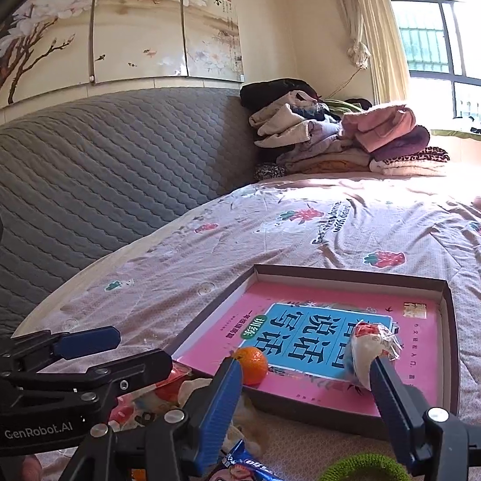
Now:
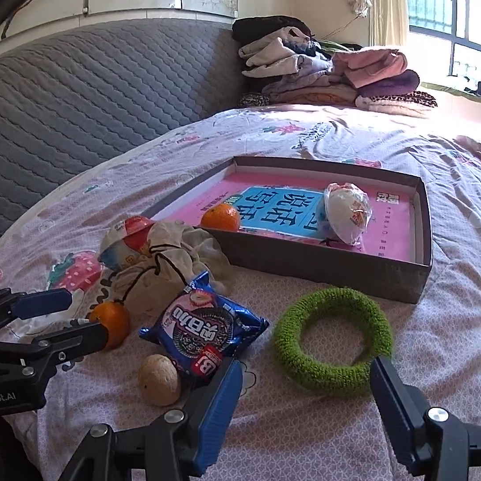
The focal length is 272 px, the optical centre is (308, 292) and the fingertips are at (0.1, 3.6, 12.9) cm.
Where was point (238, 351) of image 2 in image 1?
out of view
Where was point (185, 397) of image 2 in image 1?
out of view
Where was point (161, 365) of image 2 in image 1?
out of view
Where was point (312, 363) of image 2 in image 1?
out of view
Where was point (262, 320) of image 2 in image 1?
out of view
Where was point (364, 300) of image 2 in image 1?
[391, 467]
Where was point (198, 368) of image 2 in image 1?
out of view
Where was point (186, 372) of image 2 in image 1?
out of view
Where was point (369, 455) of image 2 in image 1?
out of view
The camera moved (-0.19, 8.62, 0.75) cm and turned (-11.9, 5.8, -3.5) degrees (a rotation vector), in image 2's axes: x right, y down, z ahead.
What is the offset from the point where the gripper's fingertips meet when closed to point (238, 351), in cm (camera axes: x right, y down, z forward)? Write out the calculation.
In image 1: out of view, so can't triangulate
Depth ≈ 16.5 cm
Right of the camera ≈ -4.4 cm
Down from the camera ≈ 3.7 cm
From the fingertips = (right, down, depth) − fingertips = (-4.4, 3.7, 16.5) − (0.1, 3.6, 12.9) = (-4.5, 0.1, 3.6) cm
Between the fingers? no
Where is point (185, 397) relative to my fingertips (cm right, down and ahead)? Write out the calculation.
In image 1: out of view, so can't triangulate
Depth ≈ 15.1 cm
Right of the camera ≈ -7.8 cm
Down from the camera ≈ 6.7 cm
From the fingertips = (right, down, depth) − fingertips = (-7.8, 6.7, 15.1) − (0.1, 3.6, 12.9) = (-7.9, 3.1, 2.2) cm
Between the fingers? no
